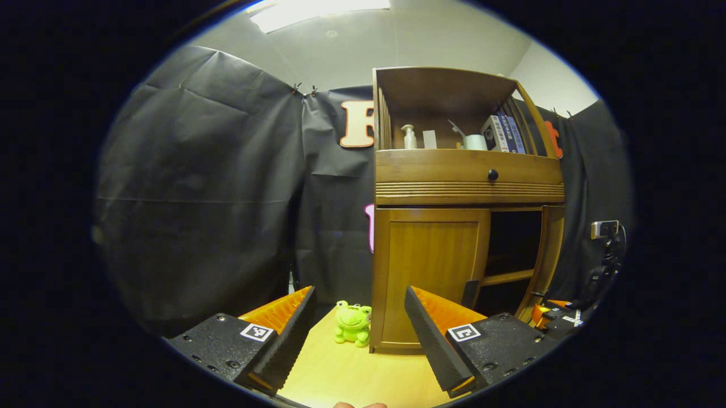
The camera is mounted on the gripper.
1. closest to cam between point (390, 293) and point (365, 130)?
point (390, 293)
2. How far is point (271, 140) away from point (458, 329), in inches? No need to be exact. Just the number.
31
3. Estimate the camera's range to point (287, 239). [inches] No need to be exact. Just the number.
25
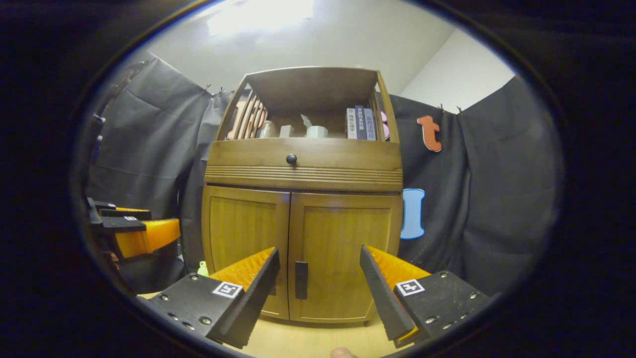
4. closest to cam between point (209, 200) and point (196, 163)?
point (209, 200)
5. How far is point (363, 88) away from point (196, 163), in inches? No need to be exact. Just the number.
38
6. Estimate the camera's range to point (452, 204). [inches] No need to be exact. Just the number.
28
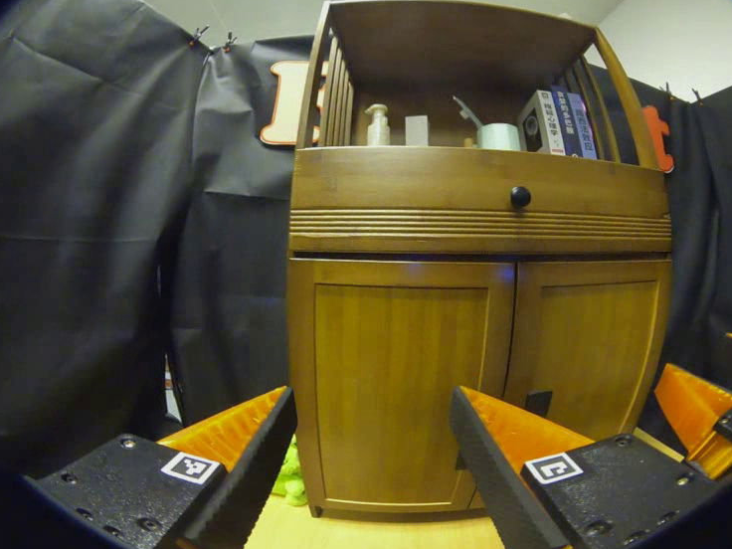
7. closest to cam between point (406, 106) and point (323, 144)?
point (323, 144)
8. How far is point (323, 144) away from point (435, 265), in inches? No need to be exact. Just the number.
12
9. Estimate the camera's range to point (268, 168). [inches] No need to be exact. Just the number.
29
